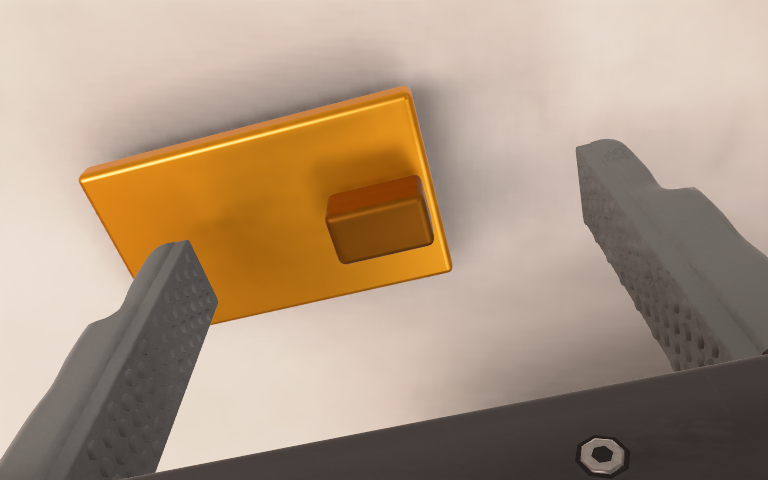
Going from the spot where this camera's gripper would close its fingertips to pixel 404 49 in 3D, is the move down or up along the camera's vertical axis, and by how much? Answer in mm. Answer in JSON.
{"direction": "up", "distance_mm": 47}

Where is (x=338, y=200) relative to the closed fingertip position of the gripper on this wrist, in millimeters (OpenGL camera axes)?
(-12, 7, -4)

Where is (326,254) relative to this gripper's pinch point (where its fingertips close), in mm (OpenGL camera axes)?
(-16, -7, -21)

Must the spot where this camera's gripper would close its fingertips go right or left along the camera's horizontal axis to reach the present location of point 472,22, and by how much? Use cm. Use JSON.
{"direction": "right", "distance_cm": 2.3}

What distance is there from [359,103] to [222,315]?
76mm

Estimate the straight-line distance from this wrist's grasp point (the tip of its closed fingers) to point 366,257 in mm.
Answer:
9

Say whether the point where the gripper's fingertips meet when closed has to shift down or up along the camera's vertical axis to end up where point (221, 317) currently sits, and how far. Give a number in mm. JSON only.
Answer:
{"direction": "down", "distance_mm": 26}

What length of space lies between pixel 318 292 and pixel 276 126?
5.1 cm

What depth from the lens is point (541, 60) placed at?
16.6 centimetres

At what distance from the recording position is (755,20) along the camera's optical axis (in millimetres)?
161

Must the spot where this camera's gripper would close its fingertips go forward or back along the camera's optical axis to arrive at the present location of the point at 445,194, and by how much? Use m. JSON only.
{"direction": "forward", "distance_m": 0.033}

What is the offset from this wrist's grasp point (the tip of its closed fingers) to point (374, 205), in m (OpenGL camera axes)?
(-0.003, 0.006, 0.003)

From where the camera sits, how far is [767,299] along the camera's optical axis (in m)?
0.09

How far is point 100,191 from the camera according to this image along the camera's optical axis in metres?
0.16

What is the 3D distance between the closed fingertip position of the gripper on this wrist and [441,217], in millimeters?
25

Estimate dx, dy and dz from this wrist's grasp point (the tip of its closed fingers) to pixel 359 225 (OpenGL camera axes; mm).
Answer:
(-6, 1, 1)

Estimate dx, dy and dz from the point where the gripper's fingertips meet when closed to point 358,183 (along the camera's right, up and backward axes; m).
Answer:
(-0.007, 0.012, -0.011)

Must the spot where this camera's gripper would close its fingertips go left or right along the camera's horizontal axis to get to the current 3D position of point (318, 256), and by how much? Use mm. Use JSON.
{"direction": "left", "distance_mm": 19}

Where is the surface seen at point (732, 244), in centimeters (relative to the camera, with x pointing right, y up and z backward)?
(5.5, -0.1, -9.8)

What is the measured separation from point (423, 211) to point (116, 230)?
0.278ft
